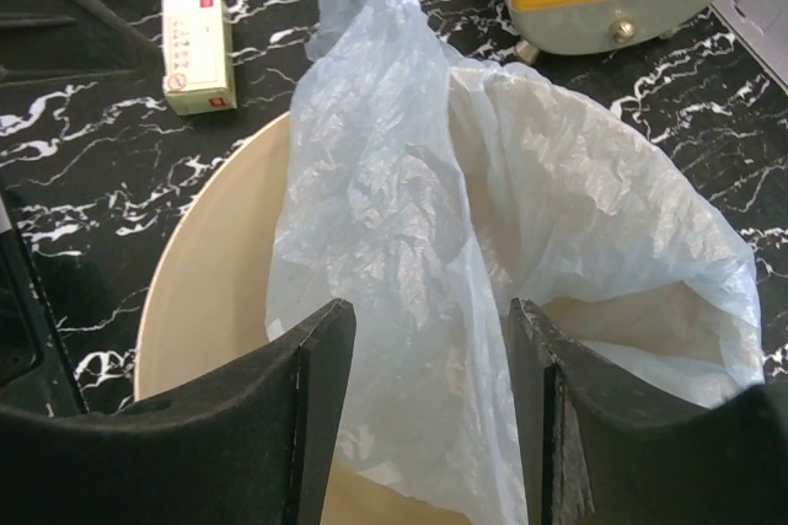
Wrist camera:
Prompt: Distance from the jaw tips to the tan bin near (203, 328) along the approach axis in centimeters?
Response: 3.3

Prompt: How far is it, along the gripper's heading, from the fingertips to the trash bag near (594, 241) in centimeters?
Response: 7.0

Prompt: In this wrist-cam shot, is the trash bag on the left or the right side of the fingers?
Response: right

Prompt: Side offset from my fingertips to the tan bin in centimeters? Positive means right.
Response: -9.5

